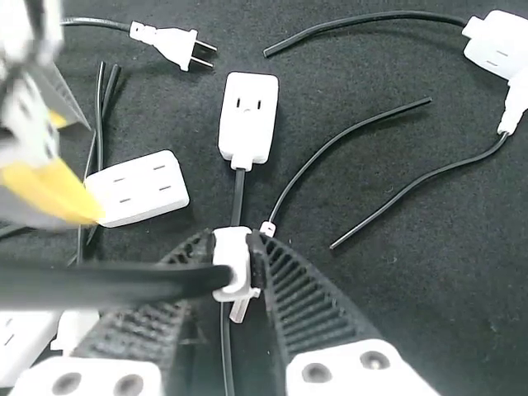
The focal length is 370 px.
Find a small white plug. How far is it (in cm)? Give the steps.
Location: (140, 189)
Endpoints: (128, 161), (145, 218)
Size in pixels = sqrt((145 - 128)^2 + (218 - 161)^2) = 59 px
Real size: about 3.2 cm
Depth = focal length * real size / size in pixels = 370 * 3.2 / 59 = 20.1 cm
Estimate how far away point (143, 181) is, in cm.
19.4
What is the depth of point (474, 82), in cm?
23.0
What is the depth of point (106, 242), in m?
0.21
